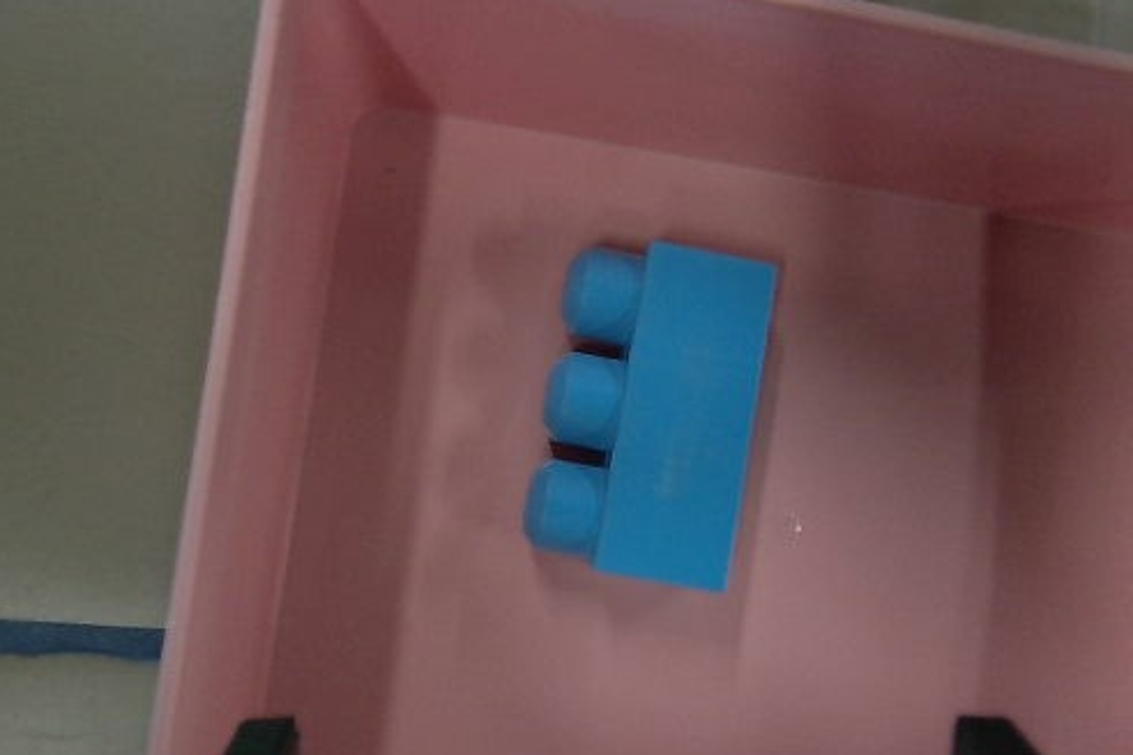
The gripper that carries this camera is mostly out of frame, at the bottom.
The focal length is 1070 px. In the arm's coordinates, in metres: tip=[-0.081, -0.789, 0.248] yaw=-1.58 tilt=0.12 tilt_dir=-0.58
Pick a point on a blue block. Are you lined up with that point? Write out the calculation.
Blue block: pixel (668, 413)
Spot straight below the gripper: (558, 529)
Offset right in the image ≈ 0.036 m
Offset up in the image ≈ 0.035 m
Image right, in the arm's axes = (cos(yaw), sin(yaw)) = (cos(-1.58), sin(-1.58)) = (-0.009, -1.000)
Image up, in the arm's axes = (-sin(yaw), cos(yaw)) = (1.000, -0.009)
Move = offset right × image right + offset up × image up = 0.036 × (-0.009, -1.000) + 0.035 × (1.000, -0.009) = (0.035, -0.036) m
Target = tip + move = (-0.081, -0.789) + (0.035, -0.036) = (-0.046, -0.825) m
Length of the move = √(0.035² + (-0.036)²) = 0.050 m
Lined up (within 0.02 m)? 0.050 ≥ 0.02, so no
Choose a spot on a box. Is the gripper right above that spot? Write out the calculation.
Box: pixel (1012, 507)
Spot straight below the gripper: (558, 529)
Offset right in the image ≈ 0.165 m
Offset up in the image ≈ -0.004 m
Image right, in the arm's axes = (cos(yaw), sin(yaw)) = (cos(-1.58), sin(-1.58)) = (-0.009, -1.000)
Image up, in the arm's axes = (-sin(yaw), cos(yaw)) = (1.000, -0.009)
Move = offset right × image right + offset up × image up = 0.165 × (-0.009, -1.000) + (-0.004) × (1.000, -0.009) = (-0.005, -0.165) m
Target = tip + move = (-0.081, -0.789) + (-0.005, -0.165) = (-0.086, -0.954) m
Length of the move = √((-0.005)² + (-0.165)²) = 0.165 m
Lined up (within 0.02 m)? 0.165 ≥ 0.02, so no
